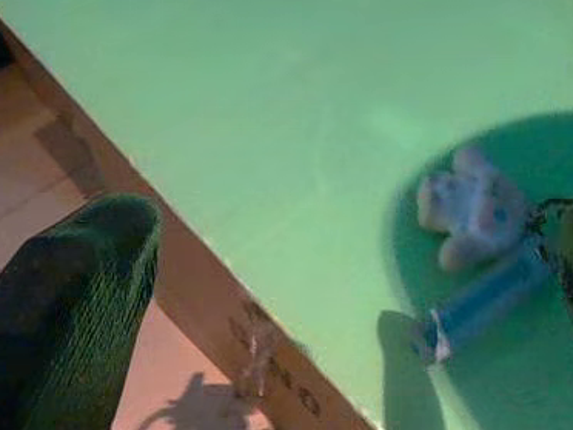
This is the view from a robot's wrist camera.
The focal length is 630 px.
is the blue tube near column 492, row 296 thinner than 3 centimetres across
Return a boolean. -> true
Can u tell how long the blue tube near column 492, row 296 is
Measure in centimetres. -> 5.5
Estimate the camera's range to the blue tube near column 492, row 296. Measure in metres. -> 0.207
